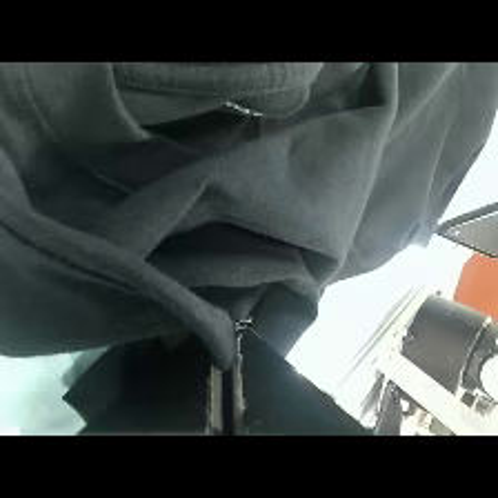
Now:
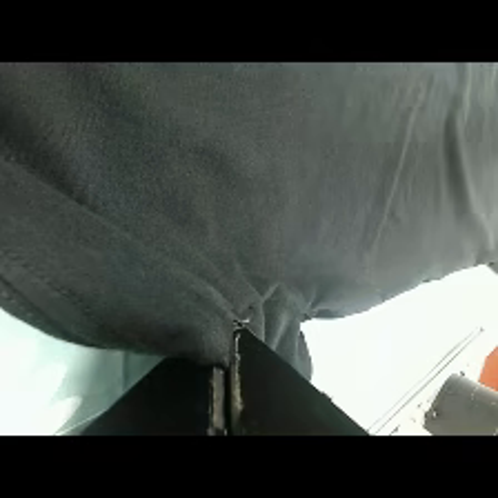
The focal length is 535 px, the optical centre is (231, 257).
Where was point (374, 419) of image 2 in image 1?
[352, 355]
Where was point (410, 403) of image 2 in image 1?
[385, 334]
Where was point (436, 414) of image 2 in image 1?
[414, 337]
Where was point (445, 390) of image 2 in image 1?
[422, 312]
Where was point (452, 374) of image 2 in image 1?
[429, 296]
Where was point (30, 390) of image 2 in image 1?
out of view
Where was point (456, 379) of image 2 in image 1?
[433, 299]
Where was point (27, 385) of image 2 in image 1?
out of view
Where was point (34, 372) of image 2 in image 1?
out of view
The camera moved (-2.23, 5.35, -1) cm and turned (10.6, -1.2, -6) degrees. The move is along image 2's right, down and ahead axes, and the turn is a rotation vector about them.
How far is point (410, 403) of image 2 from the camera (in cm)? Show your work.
Same point in image 1: (385, 334)
Lens distortion: small
Without the rotation = (385, 334) rotated by (-10.6, 1.2, 6) degrees = (390, 457)
Parallax in y = 457 - 403 = 54 px
Pixels from centre = 457 - 257 = 200 px
Depth = (focal length · move down - pixels from centre · move ahead) / parallax = (535 · 5.35 - 200 · (-1)) / 54 = (2862.25 - (-200)) / 54 = 3062.25 / 54 = 56.7 cm
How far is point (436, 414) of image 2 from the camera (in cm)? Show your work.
Same point in image 1: (414, 337)
Lens distortion: small
Without the rotation = (414, 337) rotated by (-10.6, 1.2, 6) degrees = (421, 464)
Parallax in y = 464 - 414 = 50 px
Pixels from centre = 464 - 257 = 207 px
Depth = (focal length · move down - pixels from centre · move ahead) / parallax = (535 · 5.35 - 207 · (-1)) / 50 = (2862.25 - (-207)) / 50 = 3069.25 / 50 = 61.4 cm
